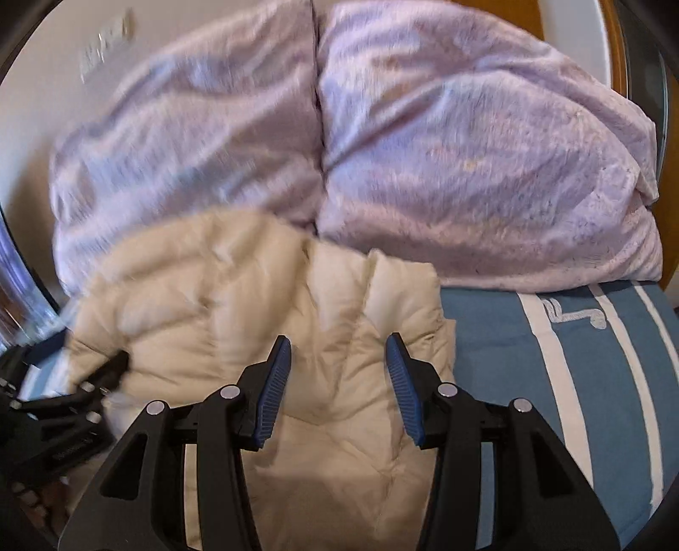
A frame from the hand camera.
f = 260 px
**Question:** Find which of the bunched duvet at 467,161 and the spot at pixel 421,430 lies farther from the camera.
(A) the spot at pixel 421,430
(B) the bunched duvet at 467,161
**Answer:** B

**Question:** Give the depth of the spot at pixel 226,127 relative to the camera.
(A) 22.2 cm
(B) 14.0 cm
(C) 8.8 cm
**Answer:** A

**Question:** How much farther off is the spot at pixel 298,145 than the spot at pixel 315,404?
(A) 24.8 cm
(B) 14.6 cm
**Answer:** B

